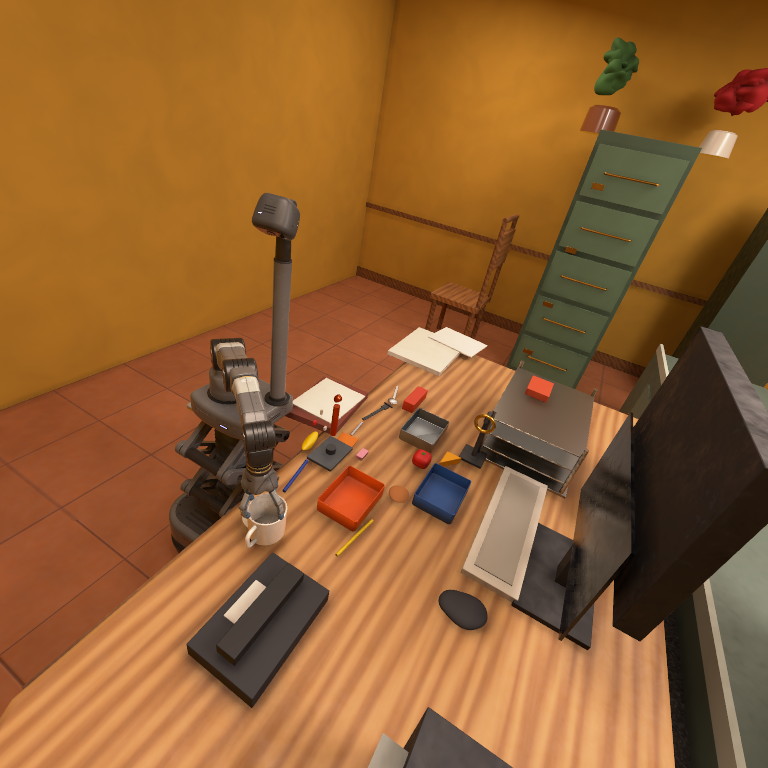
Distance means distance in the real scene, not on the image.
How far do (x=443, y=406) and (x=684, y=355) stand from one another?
0.94m

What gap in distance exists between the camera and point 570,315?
3.30m

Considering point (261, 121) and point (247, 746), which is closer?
point (247, 746)

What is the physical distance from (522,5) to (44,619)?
202.91 inches

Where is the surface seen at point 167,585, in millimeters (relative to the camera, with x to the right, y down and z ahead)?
(-518, 482, 965)

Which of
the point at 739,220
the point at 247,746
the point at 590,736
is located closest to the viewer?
the point at 247,746

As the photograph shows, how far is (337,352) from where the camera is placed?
352.8cm

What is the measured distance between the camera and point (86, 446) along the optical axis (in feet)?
7.21

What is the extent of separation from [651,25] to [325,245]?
327.2 cm

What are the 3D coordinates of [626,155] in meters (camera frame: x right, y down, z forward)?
(1.635, -1.541, 2.719)

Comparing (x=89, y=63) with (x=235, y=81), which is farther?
(x=235, y=81)

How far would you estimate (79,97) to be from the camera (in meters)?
2.06

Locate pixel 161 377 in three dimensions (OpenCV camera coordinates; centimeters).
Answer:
(-155.0, -4.5, 280.9)

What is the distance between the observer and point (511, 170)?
13.064 feet

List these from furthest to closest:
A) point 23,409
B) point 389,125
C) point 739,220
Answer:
1. point 389,125
2. point 739,220
3. point 23,409

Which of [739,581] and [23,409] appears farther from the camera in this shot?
[23,409]

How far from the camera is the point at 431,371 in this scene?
79.64 inches

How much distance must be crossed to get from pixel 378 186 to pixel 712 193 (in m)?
3.18

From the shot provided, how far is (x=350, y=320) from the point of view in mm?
4117

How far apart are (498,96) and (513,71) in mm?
211

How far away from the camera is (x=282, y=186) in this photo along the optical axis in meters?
3.53

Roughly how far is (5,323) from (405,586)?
2509 millimetres

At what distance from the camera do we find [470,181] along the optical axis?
4199 millimetres
